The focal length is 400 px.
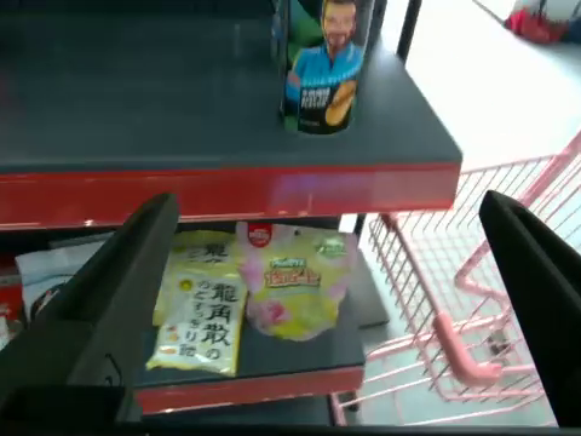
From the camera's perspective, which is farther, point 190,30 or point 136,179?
point 190,30

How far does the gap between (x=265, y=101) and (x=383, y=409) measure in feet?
3.07

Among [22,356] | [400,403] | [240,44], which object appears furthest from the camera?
[400,403]

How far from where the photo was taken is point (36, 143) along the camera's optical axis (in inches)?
11.93

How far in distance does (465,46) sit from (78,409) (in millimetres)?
3204

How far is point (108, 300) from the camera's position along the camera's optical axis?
8.3 cm

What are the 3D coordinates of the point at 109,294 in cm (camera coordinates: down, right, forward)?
(1.6, -3.8, 8.4)

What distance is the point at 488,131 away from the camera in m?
2.13

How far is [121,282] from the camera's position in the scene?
3.46 inches

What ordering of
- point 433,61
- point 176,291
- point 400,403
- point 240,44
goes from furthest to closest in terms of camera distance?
point 433,61
point 400,403
point 176,291
point 240,44

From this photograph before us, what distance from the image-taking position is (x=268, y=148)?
310mm

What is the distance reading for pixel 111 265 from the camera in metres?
0.09

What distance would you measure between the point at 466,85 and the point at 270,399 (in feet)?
7.78

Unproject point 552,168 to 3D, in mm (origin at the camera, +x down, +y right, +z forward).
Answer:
(-86, 457, 694)

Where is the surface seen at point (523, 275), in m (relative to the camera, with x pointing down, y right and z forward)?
(0.014, 0.059, 0.101)

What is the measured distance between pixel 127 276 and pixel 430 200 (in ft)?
0.94

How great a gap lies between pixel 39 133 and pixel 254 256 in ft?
1.02

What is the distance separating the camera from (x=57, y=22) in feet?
1.53

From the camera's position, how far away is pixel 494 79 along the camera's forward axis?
2493 millimetres

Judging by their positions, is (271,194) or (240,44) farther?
(240,44)

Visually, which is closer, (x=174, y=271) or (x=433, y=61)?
(x=174, y=271)

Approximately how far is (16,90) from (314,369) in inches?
20.16

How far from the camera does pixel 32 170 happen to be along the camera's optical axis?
283 millimetres
